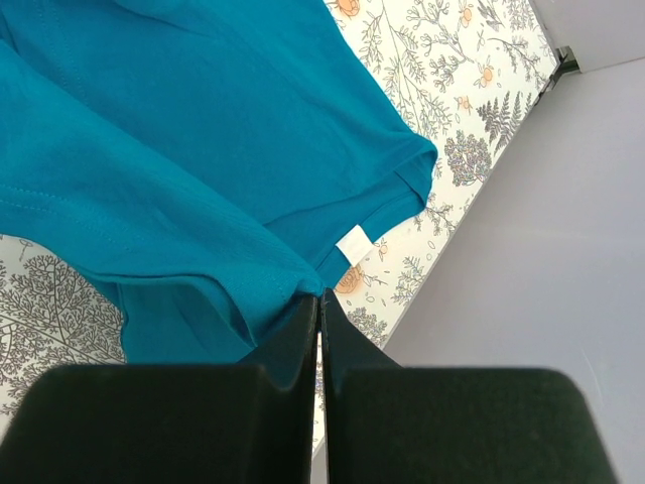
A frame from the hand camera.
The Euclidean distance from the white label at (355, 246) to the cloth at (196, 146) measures 14.0 cm.
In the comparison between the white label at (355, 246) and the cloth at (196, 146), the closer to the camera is the cloth.
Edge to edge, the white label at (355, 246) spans 2.5 cm.
